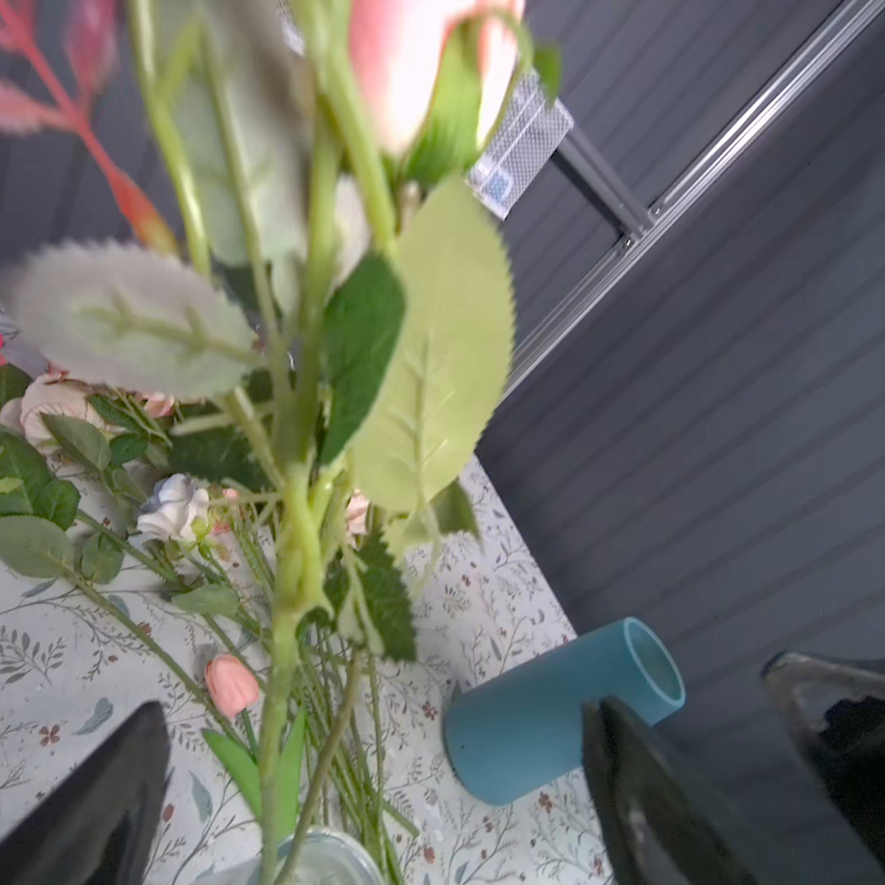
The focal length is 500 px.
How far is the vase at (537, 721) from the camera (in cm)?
46.1
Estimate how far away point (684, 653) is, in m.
0.73
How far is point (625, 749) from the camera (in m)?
0.08
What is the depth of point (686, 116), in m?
0.70
